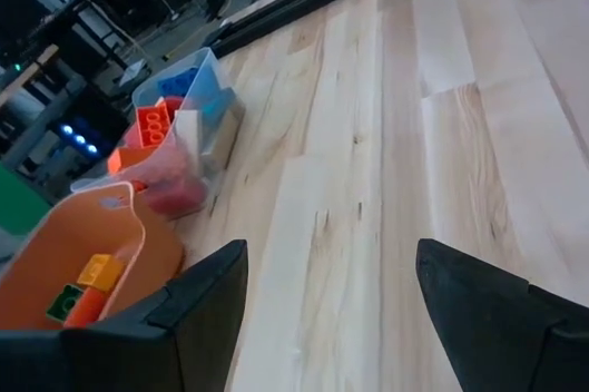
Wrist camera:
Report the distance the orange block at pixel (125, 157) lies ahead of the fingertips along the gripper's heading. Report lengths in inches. ~9.5 in
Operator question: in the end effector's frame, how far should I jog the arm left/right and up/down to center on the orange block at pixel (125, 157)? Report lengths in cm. left by 17.8 cm and down by 2.9 cm
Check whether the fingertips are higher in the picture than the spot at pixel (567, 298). yes
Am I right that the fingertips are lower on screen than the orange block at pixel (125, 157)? yes
